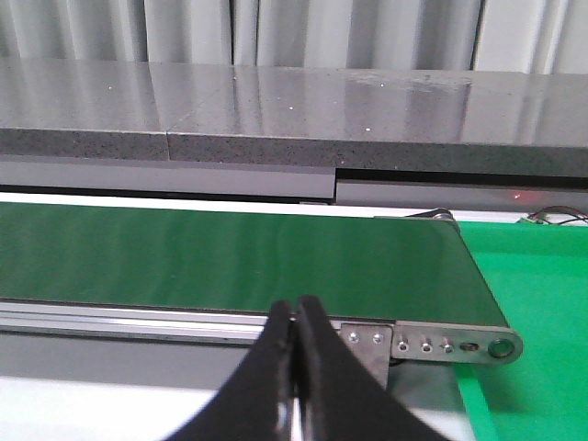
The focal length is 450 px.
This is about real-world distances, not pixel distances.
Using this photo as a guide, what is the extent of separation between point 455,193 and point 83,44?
41.25 inches

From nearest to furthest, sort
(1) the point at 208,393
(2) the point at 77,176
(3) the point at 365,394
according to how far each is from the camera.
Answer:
1. (3) the point at 365,394
2. (1) the point at 208,393
3. (2) the point at 77,176

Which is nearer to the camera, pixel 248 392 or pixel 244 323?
pixel 248 392

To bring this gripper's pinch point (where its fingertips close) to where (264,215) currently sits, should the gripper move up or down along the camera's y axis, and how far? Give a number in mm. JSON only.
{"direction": "up", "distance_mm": 27}

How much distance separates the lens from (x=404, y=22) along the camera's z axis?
1.12 metres

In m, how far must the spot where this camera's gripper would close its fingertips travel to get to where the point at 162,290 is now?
0.23

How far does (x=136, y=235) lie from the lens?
0.39 m

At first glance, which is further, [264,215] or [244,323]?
[264,215]

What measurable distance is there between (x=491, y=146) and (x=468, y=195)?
0.252ft

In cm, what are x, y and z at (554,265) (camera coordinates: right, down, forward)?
(27.4, 5.8, 47.5)

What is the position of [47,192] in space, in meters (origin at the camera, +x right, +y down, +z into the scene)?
(-0.346, -0.025, 0.648)

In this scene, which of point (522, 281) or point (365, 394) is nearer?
point (365, 394)

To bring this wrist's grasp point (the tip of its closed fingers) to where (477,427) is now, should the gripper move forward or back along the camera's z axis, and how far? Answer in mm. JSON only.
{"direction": "forward", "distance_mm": 155}

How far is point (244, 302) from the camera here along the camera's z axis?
30.8 cm

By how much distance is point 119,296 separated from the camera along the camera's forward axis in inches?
12.35

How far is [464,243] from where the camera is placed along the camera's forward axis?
0.39 metres

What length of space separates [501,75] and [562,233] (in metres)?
0.66

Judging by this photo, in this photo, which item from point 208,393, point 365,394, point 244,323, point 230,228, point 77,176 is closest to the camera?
point 365,394

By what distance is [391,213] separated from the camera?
23.58 inches

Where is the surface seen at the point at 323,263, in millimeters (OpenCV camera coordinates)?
(26, 42, 355)

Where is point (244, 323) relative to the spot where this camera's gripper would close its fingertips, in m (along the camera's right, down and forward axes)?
(-0.034, 0.044, 0.185)

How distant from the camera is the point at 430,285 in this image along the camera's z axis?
1.080 feet

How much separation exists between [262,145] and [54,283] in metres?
0.32

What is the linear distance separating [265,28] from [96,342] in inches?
37.61

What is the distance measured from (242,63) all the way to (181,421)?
101.4cm

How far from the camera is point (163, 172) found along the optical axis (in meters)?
0.62

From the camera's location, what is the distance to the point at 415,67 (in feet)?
3.82
